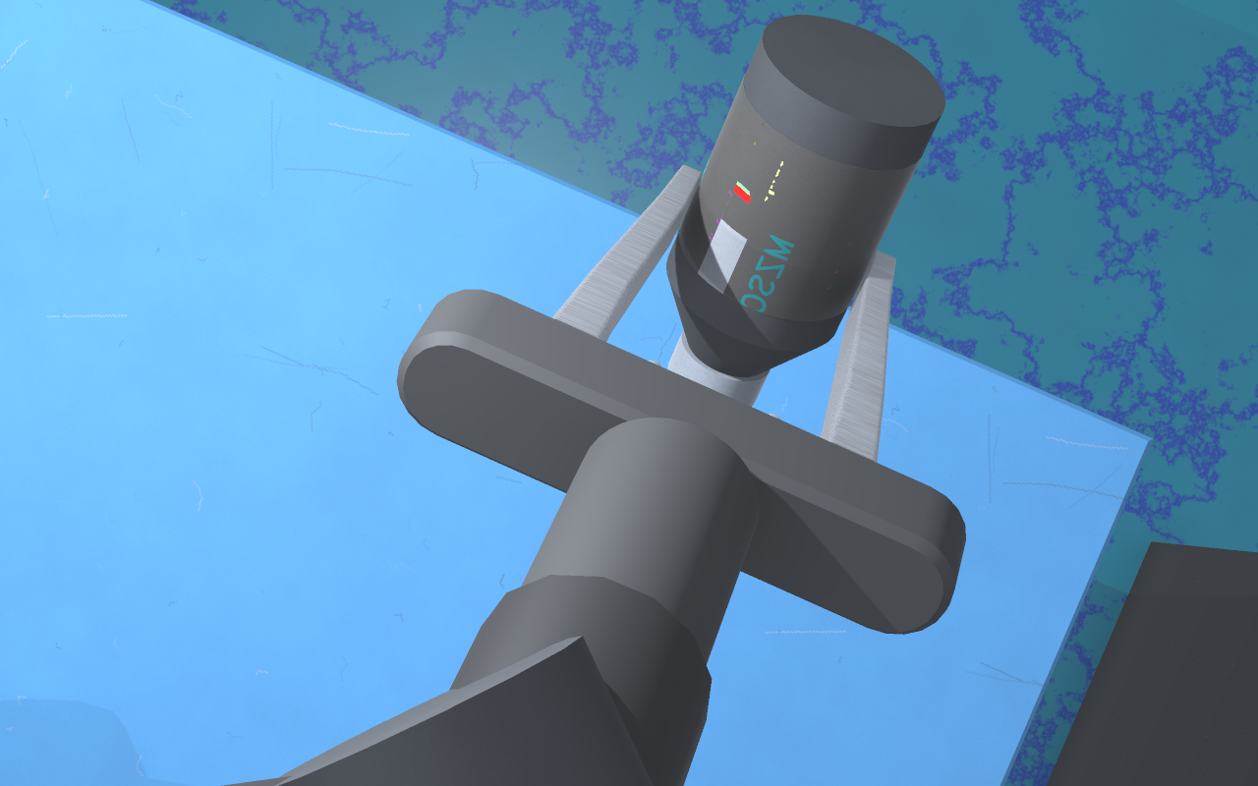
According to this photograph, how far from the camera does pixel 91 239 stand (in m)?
0.990

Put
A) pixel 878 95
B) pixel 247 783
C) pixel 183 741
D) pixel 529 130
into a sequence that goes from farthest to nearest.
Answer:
pixel 529 130 → pixel 183 741 → pixel 878 95 → pixel 247 783

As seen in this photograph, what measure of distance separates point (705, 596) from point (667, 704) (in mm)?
46

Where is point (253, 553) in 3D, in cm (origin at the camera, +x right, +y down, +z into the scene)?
(-15.7, 6.7, 98.4)

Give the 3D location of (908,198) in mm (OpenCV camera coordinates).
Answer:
(205, -142, 1728)

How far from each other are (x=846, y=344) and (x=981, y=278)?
1072 millimetres

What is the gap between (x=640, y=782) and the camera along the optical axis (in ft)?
1.534

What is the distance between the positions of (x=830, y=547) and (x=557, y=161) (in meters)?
1.162

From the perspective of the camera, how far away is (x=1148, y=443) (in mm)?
987

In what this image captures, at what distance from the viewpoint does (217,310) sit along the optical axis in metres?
0.989

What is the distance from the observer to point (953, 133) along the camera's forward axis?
5.676ft

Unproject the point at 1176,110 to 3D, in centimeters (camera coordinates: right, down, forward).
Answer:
(40.3, -20.8, 173.1)

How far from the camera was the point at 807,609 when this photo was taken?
983mm

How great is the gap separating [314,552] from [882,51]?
395 millimetres

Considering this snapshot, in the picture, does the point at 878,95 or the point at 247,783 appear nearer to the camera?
the point at 247,783

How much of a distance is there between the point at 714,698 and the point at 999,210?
0.824 m

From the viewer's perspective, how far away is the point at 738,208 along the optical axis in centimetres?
68.2

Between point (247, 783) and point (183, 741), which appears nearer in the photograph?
point (247, 783)

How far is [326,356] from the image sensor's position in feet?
3.241

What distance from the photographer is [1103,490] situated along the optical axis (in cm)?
98.5

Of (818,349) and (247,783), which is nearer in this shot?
(247,783)

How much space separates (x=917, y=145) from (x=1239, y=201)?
1.122 meters

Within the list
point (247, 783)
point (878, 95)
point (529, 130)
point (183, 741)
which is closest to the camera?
point (247, 783)
